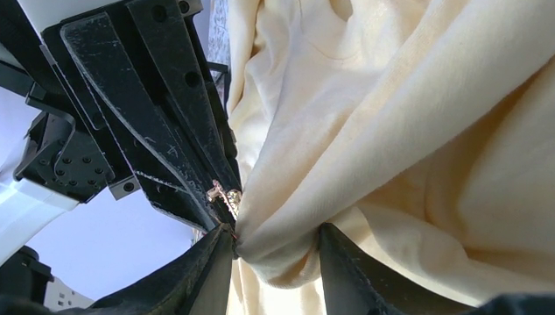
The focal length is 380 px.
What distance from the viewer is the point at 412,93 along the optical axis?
4.13 inches

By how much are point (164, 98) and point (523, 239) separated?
15.2cm

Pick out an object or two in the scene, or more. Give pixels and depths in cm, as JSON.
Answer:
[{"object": "shirt", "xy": [472, 99], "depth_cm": 9.9}, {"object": "brooch", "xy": [228, 197], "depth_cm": 16.0}]

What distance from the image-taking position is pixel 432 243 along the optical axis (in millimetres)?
136

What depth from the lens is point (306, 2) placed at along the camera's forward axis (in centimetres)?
28.8

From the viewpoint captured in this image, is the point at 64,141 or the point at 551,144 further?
the point at 64,141

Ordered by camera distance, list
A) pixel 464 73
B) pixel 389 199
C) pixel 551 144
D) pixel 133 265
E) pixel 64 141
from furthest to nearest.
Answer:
pixel 133 265 > pixel 64 141 > pixel 389 199 > pixel 551 144 > pixel 464 73

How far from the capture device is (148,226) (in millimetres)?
893

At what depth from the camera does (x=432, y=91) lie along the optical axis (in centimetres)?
10.2

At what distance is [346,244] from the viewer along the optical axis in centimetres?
11.3

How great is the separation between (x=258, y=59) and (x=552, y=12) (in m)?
0.330

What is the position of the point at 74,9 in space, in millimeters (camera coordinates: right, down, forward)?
(-85, -62, 163)

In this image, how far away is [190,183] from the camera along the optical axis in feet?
0.536

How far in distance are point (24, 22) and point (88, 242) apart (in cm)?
75.2

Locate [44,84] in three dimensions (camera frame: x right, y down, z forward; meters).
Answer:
(-0.153, -0.047, 0.250)

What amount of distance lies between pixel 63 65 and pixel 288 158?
109 mm

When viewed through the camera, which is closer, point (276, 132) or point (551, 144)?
point (551, 144)

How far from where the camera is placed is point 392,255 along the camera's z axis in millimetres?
145
